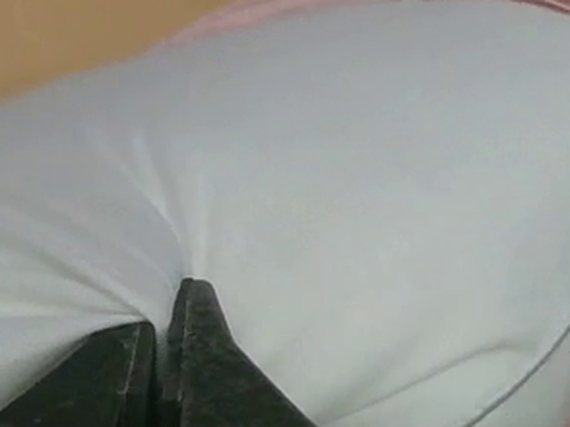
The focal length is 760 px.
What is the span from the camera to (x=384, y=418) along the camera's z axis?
6.47 inches

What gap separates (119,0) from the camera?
2.173 feet

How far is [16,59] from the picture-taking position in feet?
1.939

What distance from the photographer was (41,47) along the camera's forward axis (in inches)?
23.86

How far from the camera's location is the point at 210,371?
3.69 inches

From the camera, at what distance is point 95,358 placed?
9.7 centimetres

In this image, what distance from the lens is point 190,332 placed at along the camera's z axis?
0.108 m
